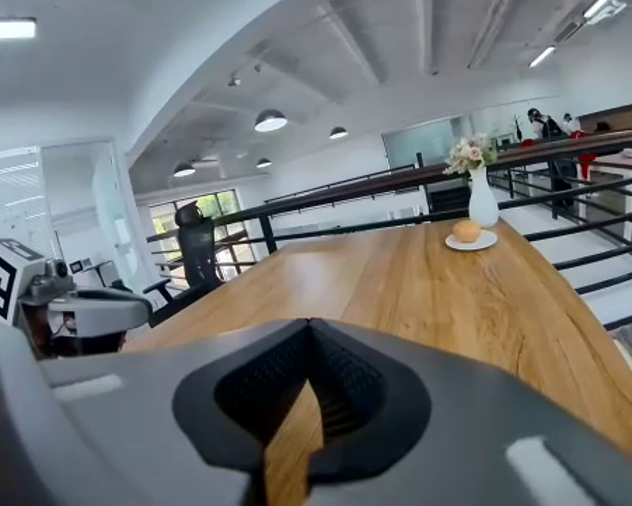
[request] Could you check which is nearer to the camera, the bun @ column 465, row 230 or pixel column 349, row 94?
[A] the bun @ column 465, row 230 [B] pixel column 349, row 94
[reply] [A] the bun @ column 465, row 230
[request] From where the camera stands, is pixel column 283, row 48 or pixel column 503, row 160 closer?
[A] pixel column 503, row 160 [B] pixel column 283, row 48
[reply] [A] pixel column 503, row 160
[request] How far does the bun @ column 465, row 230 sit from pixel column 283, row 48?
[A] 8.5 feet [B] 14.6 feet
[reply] [B] 14.6 feet
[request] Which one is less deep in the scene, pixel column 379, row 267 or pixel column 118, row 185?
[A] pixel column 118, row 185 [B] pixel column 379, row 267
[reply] [B] pixel column 379, row 267
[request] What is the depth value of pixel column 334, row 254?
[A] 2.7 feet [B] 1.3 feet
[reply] [A] 2.7 feet
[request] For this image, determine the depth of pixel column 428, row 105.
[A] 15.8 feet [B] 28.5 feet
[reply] [A] 15.8 feet
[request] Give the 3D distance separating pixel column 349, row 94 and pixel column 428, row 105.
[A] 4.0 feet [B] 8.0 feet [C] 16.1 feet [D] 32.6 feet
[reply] [B] 8.0 feet
